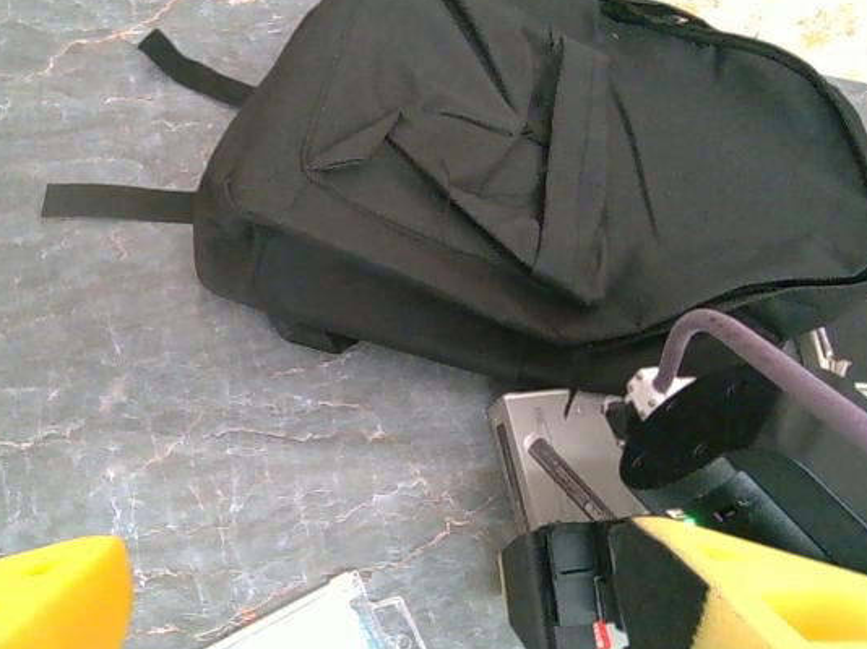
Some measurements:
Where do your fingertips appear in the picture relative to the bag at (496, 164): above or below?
below
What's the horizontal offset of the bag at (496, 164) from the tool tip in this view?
7 cm right
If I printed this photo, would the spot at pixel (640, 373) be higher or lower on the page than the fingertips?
higher
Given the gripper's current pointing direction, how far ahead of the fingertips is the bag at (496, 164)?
30 cm
